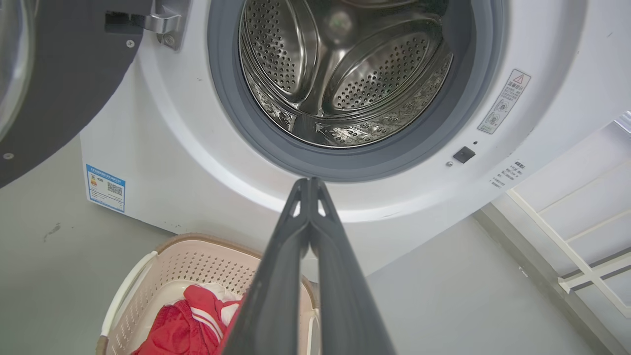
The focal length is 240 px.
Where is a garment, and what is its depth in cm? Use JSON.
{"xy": [189, 331], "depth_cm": 37.5}
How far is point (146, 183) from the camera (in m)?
0.420
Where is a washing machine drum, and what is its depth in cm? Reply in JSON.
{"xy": [342, 73], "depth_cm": 67.4}
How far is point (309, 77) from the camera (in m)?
0.686
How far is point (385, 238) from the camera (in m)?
0.463
